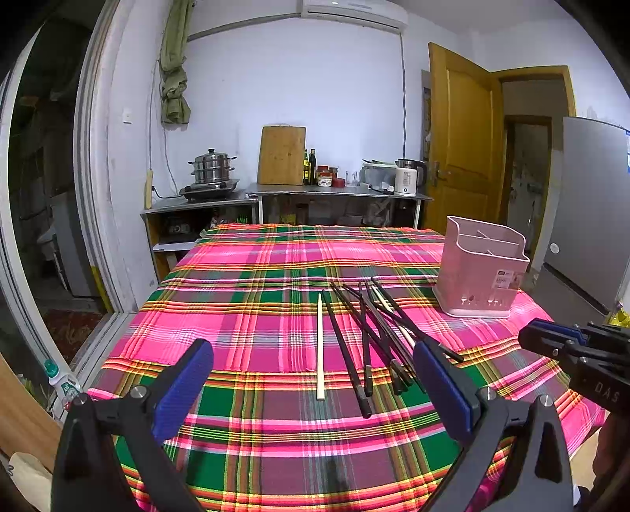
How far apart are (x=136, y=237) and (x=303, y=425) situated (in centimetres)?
143.0

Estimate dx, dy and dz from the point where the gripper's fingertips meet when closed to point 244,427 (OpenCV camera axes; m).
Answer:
(-0.060, 0.108, 0.050)

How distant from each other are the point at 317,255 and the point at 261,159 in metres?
1.359

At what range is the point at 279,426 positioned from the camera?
18.6 cm

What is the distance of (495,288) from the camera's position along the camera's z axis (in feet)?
0.999

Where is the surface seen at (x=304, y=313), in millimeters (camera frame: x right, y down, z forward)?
(-10, 62, 346)

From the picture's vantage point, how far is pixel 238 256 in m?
0.518

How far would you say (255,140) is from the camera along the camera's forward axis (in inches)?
60.62

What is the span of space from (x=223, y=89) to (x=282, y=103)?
0.465 meters

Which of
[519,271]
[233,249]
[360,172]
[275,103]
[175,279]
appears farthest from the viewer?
[360,172]

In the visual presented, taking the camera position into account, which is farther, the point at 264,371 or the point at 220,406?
the point at 264,371

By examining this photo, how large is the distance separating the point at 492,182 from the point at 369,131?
1.137 m

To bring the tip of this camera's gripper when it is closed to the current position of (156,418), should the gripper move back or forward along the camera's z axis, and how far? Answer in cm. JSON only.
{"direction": "back", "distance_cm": 7.8}

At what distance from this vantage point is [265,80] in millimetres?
1343

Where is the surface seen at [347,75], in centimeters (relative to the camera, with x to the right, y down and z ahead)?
(27.9, -147.8, 138.3)

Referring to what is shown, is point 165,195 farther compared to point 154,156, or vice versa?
point 165,195

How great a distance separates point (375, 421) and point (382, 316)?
173 millimetres

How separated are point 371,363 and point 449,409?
0.203m

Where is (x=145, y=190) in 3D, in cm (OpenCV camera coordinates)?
(-99.0, -48.1, 114.9)

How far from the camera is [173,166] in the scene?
1506mm

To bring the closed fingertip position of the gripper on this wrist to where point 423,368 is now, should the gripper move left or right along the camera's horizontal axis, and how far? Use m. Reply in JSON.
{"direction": "right", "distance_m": 0.049}

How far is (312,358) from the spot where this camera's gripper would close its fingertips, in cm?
15.2

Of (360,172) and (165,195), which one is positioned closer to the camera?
(165,195)

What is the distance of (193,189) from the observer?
4.064 feet

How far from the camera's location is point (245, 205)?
134.8 centimetres

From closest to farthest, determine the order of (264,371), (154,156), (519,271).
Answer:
(264,371)
(519,271)
(154,156)

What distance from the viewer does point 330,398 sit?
217 mm
